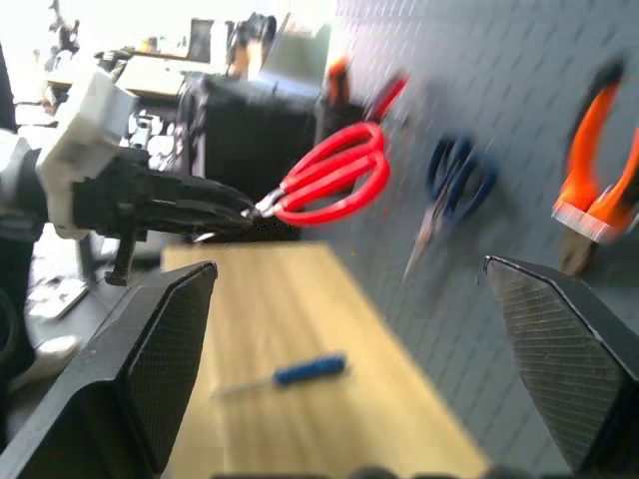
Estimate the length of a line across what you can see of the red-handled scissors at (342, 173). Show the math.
True size ≈ 8.5 cm
Edge pixels: (292, 223), (383, 133)
Apparent size = sqrt((383 - 292)^2 + (223 - 133)^2) = 128 px
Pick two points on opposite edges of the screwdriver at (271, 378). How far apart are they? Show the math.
True size ≈ 15.0 cm
Edge pixels: (216, 391), (345, 361)
Apparent size = sqrt((345 - 216)^2 + (391 - 361)^2) = 132 px
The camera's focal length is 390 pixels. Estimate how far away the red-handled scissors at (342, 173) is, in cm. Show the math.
Distance from the camera = focal length * true size / apparent size = 390 * 8.5 / 128 = 25.9 cm
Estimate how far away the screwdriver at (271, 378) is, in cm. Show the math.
Distance from the camera = focal length * true size / apparent size = 390 * 15.0 / 132 = 44.3 cm
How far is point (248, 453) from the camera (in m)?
0.352
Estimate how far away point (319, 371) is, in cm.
44.5
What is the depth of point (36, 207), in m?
0.228
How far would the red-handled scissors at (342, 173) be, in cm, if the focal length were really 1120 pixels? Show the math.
Distance from the camera = focal length * true size / apparent size = 1120 * 8.5 / 128 = 74.4 cm
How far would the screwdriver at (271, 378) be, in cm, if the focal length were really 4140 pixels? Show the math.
Distance from the camera = focal length * true size / apparent size = 4140 * 15.0 / 132 = 470.5 cm
